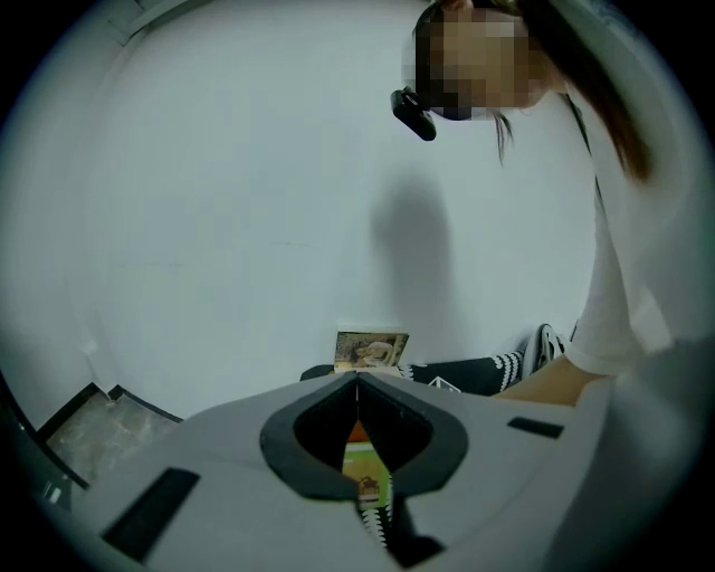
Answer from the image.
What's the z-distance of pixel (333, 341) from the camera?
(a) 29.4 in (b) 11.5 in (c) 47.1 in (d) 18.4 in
d
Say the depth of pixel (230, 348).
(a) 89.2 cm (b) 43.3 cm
b
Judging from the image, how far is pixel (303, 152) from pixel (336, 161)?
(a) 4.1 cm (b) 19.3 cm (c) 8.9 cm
c
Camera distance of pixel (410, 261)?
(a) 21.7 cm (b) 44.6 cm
b
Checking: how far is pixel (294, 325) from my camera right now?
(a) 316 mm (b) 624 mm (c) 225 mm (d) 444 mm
d
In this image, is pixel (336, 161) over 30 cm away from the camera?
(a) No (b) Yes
b
